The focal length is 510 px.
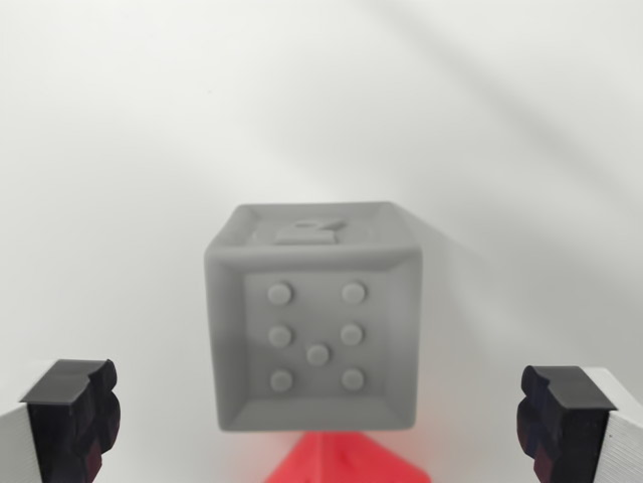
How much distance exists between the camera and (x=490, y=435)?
0.677ft

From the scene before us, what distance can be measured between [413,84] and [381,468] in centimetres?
14.1

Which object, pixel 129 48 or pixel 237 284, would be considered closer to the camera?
pixel 237 284

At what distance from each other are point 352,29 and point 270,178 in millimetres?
54

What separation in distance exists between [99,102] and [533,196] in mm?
149

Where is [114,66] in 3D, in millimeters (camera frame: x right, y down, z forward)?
(-68, -56, 164)

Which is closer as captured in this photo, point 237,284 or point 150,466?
point 237,284

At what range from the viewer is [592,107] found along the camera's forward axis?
0.170 meters

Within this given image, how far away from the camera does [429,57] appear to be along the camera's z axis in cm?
16.4

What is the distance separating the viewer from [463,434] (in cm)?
20.6

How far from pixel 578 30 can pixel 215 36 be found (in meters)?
0.115

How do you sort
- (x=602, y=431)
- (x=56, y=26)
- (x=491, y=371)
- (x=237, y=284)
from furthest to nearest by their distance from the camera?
(x=491, y=371)
(x=56, y=26)
(x=237, y=284)
(x=602, y=431)

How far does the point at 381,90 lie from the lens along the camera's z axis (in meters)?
0.167

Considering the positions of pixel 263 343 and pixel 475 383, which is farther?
pixel 475 383

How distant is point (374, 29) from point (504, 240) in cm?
8.5

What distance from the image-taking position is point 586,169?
17.6 cm

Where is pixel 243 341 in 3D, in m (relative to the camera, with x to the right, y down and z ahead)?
(-0.022, 0.026, 0.135)

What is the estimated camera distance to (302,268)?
130 millimetres

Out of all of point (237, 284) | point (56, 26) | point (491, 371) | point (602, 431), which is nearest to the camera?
point (602, 431)

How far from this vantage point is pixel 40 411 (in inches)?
3.48

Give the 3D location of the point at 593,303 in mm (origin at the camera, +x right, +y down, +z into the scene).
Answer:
(98, 22, 190)

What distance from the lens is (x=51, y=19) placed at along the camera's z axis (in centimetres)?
15.9

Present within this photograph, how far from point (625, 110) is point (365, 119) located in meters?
0.086
